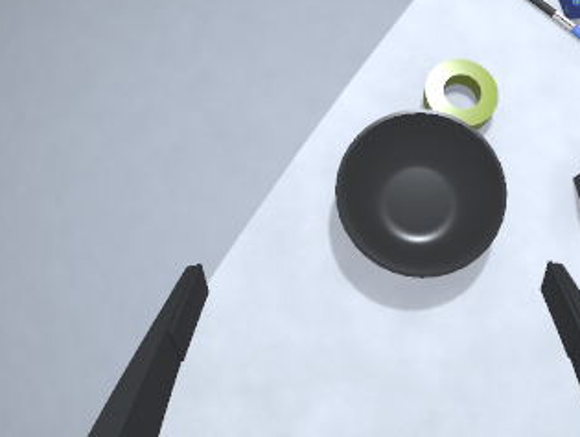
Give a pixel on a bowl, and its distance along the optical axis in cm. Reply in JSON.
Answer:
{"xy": [420, 192], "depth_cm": 35.3}

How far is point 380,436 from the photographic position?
0.331 m

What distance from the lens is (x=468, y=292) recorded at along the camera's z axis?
33.8 centimetres

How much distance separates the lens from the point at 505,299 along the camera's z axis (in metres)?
0.331

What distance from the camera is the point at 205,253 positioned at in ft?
3.601

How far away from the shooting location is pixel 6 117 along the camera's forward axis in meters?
1.297

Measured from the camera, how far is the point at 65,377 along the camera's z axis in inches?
43.81
